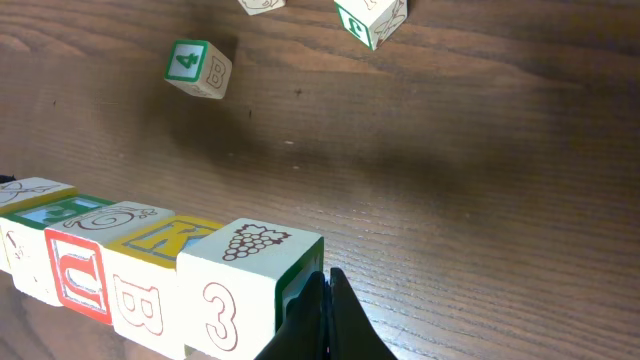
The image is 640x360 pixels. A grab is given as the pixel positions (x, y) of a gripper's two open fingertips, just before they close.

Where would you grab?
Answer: [[182, 105], [234, 48]]

